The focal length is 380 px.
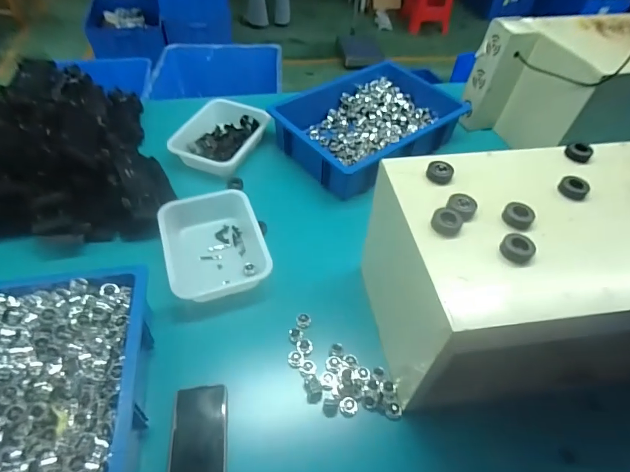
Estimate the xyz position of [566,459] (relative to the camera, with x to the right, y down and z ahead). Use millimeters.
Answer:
(408, 363, 624)

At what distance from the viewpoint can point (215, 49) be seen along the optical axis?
1912 mm

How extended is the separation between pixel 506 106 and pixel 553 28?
0.223 meters

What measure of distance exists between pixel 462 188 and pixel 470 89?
762 millimetres

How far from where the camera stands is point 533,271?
472 mm

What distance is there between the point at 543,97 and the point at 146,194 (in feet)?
3.447

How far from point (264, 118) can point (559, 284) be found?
84.8 cm

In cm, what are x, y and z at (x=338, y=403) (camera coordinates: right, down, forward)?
(3.8, 26.7, 61.4)

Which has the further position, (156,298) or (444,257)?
(156,298)

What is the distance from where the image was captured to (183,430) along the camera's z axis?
56.9 centimetres

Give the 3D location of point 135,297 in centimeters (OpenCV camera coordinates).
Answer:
(-28.7, 9.8, 61.6)

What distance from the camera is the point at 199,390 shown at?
0.612m

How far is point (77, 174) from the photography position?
775mm

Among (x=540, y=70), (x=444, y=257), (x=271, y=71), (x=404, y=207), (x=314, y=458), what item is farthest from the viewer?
(x=271, y=71)

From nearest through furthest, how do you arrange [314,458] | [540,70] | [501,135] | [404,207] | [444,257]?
[444,257] → [404,207] → [314,458] → [540,70] → [501,135]

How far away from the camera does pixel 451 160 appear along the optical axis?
61.9 cm

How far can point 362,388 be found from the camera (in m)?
0.628

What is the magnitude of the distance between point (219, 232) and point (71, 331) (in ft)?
1.144

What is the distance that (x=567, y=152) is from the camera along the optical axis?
0.621 m

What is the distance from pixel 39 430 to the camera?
52.9 cm

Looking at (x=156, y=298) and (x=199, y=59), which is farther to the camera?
(x=199, y=59)

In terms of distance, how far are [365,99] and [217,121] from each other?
0.454 m

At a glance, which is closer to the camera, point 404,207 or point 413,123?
point 404,207
